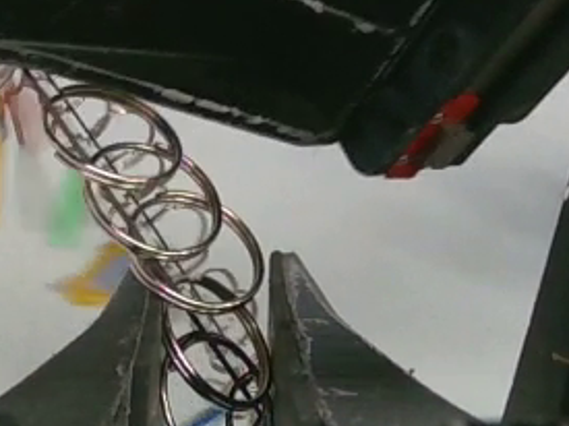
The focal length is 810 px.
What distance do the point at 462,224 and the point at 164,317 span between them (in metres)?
0.449

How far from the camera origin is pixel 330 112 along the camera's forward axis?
14.7 cm

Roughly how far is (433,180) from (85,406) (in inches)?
19.28

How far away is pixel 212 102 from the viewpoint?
13.8 centimetres

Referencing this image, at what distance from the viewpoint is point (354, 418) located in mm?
77

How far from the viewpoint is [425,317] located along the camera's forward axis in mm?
496

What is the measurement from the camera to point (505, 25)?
0.415 ft

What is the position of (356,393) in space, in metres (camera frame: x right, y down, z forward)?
(0.007, 0.019, 0.085)

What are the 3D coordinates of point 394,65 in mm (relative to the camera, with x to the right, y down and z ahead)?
(19, -26, 142)

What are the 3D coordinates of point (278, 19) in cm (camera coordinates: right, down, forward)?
(-0.1, -3.2, 13.4)

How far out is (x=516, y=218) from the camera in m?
0.547

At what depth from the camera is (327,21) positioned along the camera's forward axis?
13.6cm

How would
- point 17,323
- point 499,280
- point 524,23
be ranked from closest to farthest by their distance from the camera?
point 524,23 → point 17,323 → point 499,280

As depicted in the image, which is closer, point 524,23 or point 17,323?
point 524,23

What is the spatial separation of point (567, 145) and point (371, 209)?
16.5 centimetres

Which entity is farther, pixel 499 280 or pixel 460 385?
pixel 499 280

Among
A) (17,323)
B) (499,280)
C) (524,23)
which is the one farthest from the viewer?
(499,280)

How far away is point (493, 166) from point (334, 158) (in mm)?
112

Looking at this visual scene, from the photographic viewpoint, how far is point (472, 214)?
1.784 feet

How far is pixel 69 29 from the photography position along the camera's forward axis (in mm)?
124

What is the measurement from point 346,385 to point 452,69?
6.7 cm
